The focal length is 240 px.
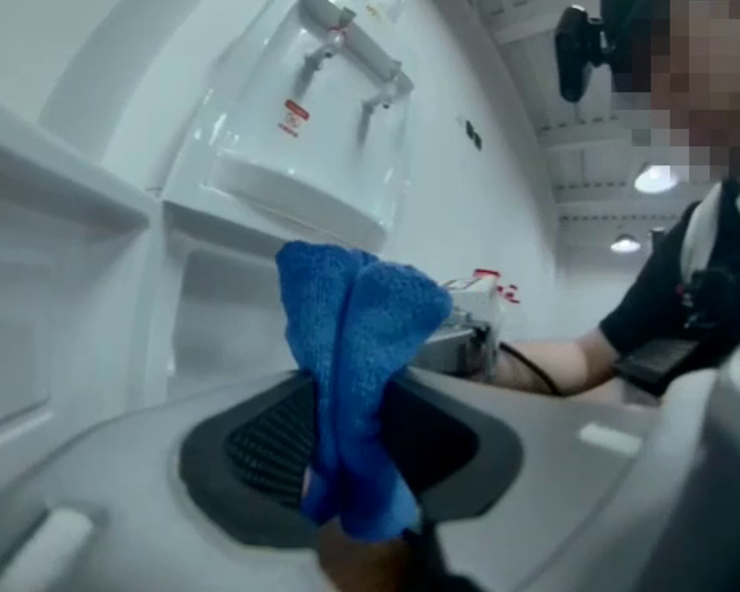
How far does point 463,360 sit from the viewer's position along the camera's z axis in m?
0.211

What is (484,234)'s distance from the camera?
129.9 centimetres

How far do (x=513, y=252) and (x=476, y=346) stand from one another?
1818mm

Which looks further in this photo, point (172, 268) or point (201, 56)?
point (201, 56)

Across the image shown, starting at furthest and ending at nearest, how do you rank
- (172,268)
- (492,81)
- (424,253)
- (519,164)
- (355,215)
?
(519,164)
(492,81)
(424,253)
(355,215)
(172,268)

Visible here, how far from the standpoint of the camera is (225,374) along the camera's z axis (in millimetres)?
363

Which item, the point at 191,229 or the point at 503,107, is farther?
the point at 503,107

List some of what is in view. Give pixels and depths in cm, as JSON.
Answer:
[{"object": "cloth", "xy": [357, 374], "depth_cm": 10.1}]

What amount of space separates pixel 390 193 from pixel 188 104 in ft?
1.408

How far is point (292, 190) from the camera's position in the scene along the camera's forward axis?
0.195 metres

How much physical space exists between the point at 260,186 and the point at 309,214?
5.6 cm

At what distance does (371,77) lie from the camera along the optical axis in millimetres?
291

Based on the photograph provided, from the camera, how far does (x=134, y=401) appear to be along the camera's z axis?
0.496ft

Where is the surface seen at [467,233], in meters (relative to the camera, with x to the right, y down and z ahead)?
(0.488, -0.298, 1.144)

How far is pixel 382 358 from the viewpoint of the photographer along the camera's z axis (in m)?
0.103

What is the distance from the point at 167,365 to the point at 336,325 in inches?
8.82

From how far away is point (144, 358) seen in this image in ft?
0.525

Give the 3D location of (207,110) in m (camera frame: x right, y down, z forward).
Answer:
(-0.137, -0.156, 0.137)
